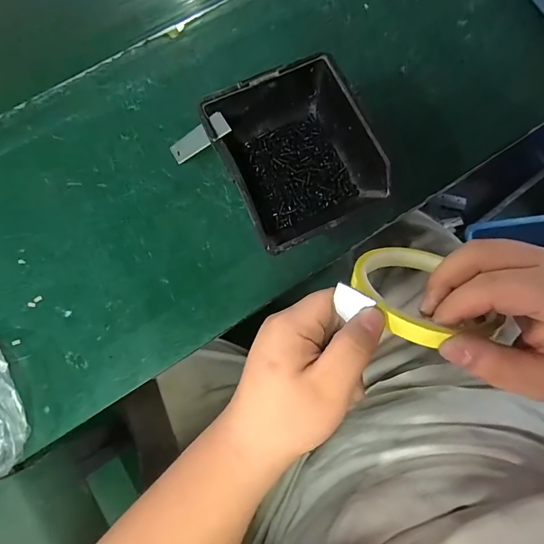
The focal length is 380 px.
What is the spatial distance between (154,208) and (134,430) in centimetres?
31.0

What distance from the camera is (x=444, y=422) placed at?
32.9 centimetres

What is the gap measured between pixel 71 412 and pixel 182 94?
29.9 cm

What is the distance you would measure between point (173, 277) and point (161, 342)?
0.184 feet

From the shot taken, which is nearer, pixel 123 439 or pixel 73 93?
pixel 73 93

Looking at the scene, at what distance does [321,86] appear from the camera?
33.2 cm

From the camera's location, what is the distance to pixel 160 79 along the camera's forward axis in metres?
0.371

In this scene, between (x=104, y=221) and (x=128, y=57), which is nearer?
(x=104, y=221)

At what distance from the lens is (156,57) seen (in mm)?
375

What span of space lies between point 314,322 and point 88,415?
0.211 m

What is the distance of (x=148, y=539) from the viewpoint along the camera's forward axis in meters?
0.220

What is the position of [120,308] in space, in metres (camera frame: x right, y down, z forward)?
(-0.129, 0.031, 0.324)

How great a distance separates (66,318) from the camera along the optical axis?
321 millimetres

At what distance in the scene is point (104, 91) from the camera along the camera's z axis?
371 mm

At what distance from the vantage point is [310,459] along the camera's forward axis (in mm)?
366

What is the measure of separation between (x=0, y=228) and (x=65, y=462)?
207 mm

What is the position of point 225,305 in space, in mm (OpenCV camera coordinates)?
(-40, 29, 329)

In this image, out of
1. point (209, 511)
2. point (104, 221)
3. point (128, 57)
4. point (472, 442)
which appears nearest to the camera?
point (209, 511)

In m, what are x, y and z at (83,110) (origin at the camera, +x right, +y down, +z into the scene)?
(-0.182, -0.156, 0.366)

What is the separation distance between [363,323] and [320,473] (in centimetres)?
19.6

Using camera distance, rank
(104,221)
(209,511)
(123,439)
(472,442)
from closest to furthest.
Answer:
1. (209,511)
2. (472,442)
3. (104,221)
4. (123,439)

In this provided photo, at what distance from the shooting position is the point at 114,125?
36.3cm

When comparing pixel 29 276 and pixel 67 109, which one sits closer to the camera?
pixel 29 276
